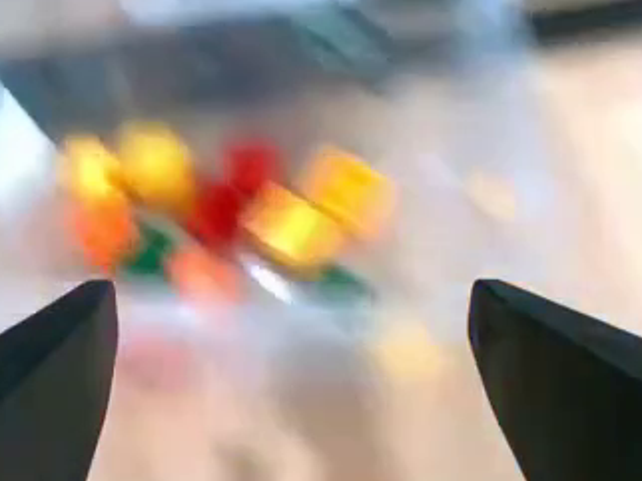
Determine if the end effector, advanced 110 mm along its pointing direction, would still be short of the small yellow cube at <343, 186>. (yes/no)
yes

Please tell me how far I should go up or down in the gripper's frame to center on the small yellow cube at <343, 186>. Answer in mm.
69 down

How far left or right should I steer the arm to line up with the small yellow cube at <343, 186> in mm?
48 to the right

